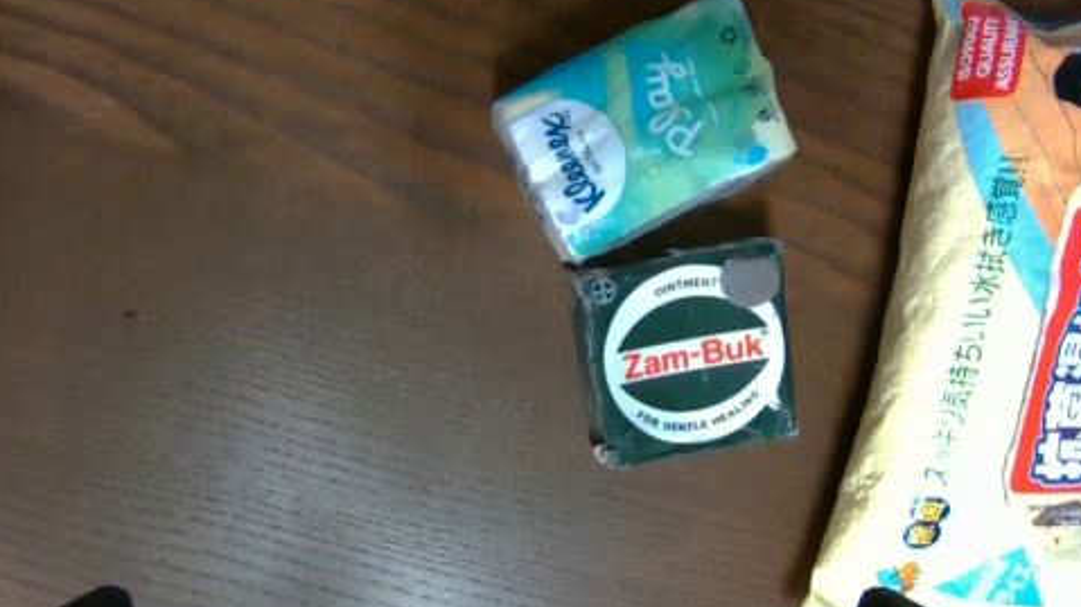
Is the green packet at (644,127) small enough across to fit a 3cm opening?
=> No
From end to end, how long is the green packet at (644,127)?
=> About 7.6cm
